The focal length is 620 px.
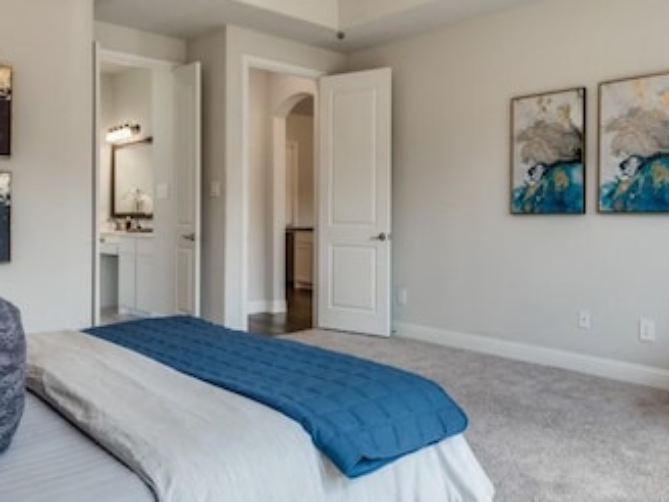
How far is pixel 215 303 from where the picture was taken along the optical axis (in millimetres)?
5255

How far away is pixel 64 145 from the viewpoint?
421cm

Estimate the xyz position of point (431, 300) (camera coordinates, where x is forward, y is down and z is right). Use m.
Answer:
(5.11, 0.40, 0.81)

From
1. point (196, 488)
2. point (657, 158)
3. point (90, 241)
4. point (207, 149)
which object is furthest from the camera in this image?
point (207, 149)

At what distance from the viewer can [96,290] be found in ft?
14.6

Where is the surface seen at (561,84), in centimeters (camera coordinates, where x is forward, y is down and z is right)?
(406, -114, 156)

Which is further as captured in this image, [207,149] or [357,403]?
[207,149]

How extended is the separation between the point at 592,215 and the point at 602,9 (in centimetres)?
135

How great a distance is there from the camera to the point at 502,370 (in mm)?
4151

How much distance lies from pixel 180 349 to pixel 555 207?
9.12ft

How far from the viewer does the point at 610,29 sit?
3767 mm

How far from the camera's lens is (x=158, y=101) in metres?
5.71

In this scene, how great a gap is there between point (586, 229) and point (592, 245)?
0.12 meters

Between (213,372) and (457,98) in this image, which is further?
(457,98)

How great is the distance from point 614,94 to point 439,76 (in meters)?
1.55

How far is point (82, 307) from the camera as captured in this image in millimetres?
4354

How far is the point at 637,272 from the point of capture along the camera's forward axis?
375 cm

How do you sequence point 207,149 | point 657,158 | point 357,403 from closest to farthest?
point 357,403 → point 657,158 → point 207,149

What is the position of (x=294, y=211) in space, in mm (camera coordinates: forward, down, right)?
(8237, -535, -486)

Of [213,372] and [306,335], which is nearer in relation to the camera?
[213,372]

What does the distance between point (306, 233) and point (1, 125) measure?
15.2ft

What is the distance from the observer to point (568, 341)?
4.15 m

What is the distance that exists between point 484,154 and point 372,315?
167cm
